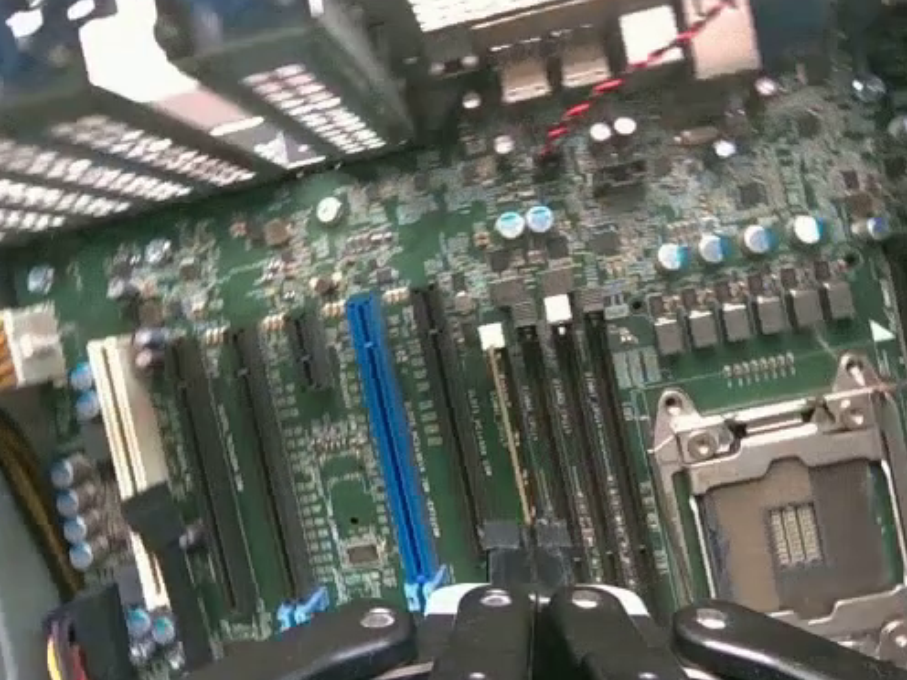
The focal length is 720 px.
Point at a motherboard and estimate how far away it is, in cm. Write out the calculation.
Position in the image: (615, 337)
Edge pixels: (24, 304), (902, 335)
Size in pixels = √((902 - 24)² + (335 - 304)²) = 879 px
Physical size ≈ 28.2 cm
Distance from the camera = focal length × physical size / size in pixels = 720 × 28.2 / 879 = 23.1 cm
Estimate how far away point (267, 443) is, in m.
0.225
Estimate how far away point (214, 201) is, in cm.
23.3
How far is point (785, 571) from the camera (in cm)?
22.0
